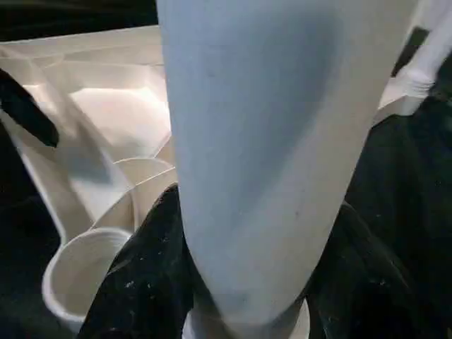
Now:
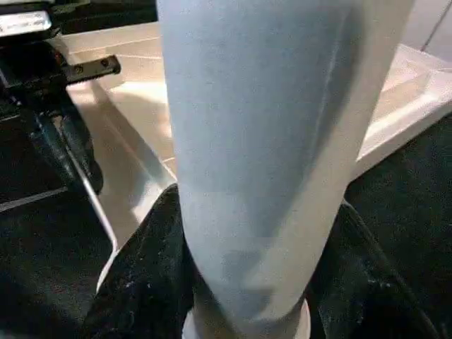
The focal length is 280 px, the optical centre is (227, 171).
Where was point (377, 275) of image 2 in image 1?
on the gripper
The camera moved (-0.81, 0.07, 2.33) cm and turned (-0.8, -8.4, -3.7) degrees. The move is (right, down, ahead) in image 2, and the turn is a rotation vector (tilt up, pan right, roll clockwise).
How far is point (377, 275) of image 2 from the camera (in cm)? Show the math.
Match in image 1: it moves with the camera, so can't triangulate
Depth ≈ 6.1 cm
